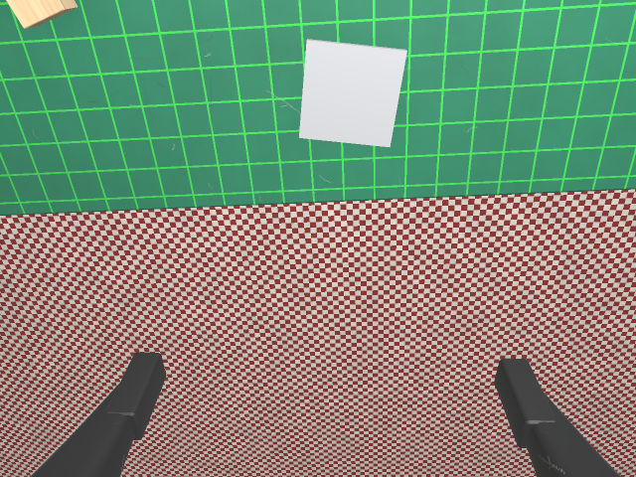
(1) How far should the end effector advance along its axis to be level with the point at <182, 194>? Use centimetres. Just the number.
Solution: 25.2
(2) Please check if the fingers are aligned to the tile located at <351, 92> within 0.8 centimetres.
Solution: no
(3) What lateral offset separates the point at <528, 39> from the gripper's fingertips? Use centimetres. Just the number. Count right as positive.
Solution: +13.1
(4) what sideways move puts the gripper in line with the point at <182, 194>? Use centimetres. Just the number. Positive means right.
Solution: -12.0
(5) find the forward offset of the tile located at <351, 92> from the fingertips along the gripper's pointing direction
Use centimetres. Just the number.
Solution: 24.8
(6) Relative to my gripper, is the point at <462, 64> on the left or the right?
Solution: right
